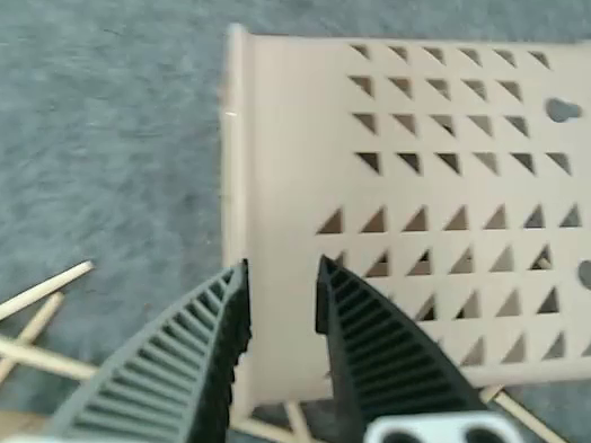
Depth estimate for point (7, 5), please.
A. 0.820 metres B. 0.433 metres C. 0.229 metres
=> C
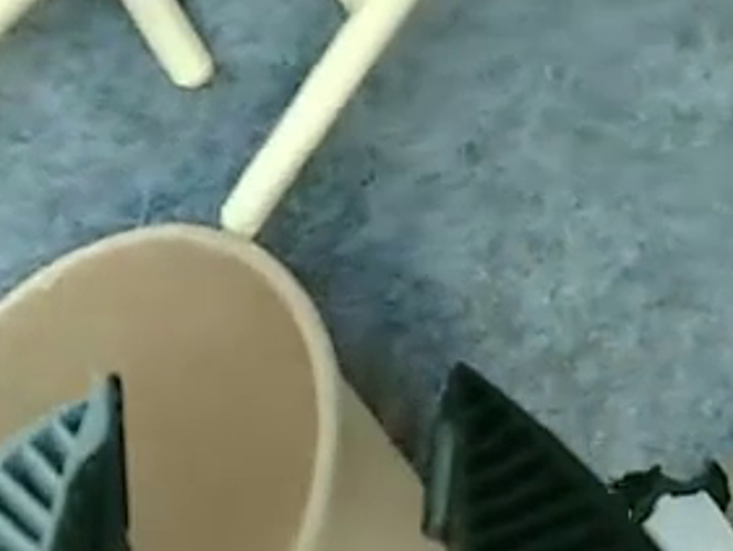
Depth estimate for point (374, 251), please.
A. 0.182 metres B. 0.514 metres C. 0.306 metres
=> A
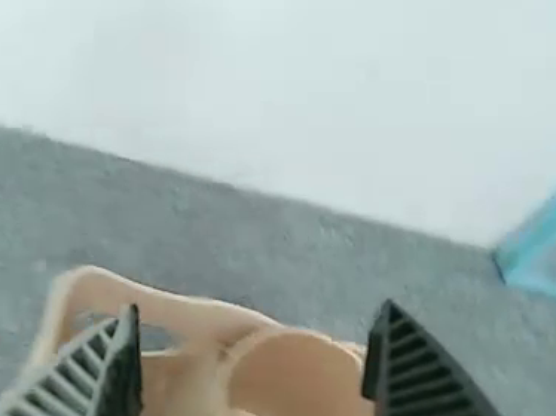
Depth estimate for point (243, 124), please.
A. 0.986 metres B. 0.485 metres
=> B
